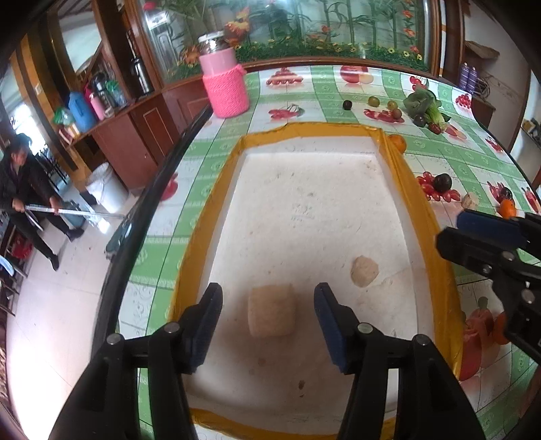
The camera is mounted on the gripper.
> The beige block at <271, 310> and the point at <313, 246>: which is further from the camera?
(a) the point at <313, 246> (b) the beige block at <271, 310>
(a)
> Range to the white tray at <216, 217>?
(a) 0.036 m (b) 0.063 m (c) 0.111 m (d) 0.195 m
(d)
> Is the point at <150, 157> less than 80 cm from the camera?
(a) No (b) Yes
(a)
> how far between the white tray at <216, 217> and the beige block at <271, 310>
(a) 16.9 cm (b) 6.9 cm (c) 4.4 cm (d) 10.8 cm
(d)
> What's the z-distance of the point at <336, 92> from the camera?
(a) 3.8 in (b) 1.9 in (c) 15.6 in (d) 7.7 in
(c)
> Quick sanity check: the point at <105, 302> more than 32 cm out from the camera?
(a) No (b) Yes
(a)
